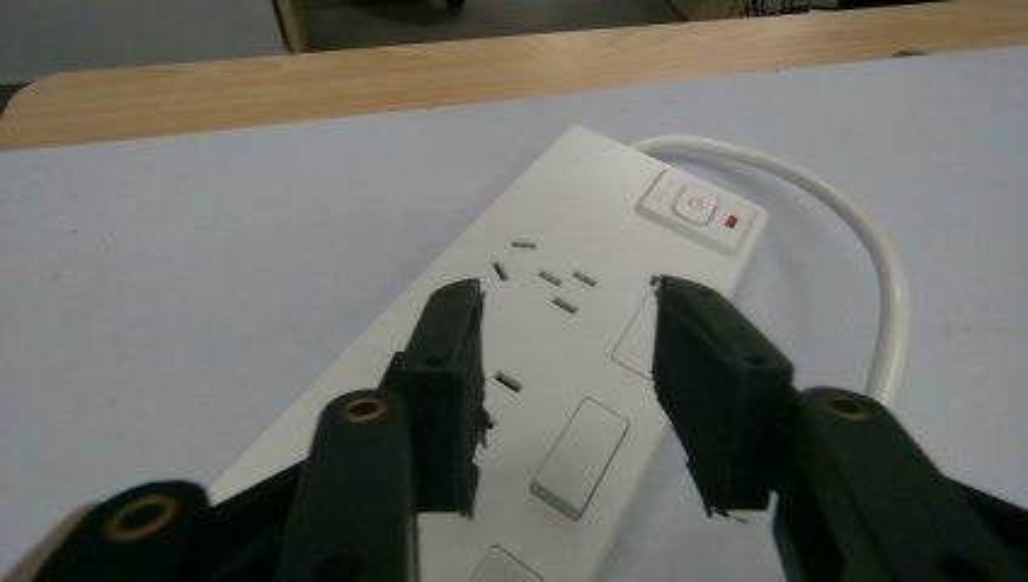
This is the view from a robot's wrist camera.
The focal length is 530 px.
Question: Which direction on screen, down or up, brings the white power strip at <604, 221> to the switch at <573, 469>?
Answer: down

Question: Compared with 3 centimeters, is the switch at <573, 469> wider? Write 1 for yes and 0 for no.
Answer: 0

